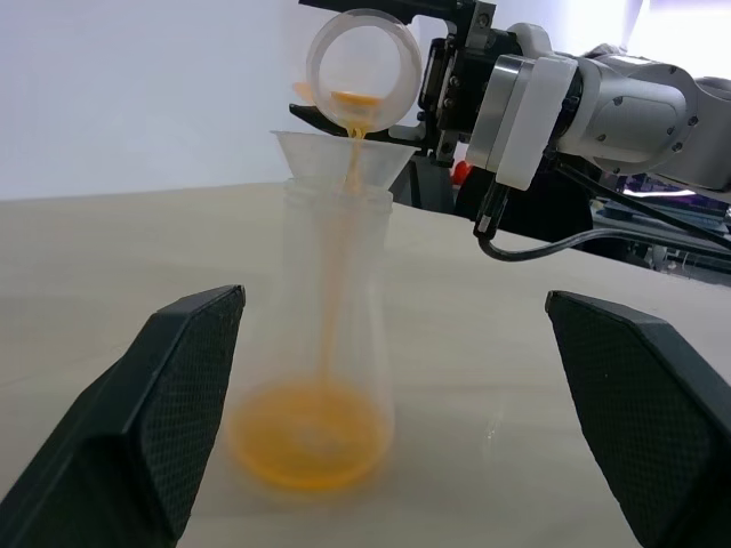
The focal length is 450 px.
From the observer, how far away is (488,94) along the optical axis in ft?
0.62

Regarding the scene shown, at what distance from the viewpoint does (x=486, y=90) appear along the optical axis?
190 mm

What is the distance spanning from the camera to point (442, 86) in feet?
0.69

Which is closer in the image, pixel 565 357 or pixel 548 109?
pixel 565 357

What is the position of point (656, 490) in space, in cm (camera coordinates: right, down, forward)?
(4.2, 3.1, 6.5)

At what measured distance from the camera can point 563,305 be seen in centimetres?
9.3

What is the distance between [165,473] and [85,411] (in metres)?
0.01

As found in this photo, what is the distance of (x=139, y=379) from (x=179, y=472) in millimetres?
17

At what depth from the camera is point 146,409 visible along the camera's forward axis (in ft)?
0.19

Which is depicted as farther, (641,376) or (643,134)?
(643,134)

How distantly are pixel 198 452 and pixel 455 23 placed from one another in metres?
0.20

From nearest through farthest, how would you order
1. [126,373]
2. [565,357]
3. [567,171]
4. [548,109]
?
[126,373]
[565,357]
[548,109]
[567,171]

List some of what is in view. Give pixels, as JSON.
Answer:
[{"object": "bottle", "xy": [330, 331]}, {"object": "funnel", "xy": [344, 161]}]

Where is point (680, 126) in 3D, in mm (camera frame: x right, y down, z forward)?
(160, -77, 226)

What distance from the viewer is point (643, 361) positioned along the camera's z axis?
0.227ft

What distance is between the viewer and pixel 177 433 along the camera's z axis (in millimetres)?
66

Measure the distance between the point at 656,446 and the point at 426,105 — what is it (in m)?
0.19

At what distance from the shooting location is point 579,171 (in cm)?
27.4
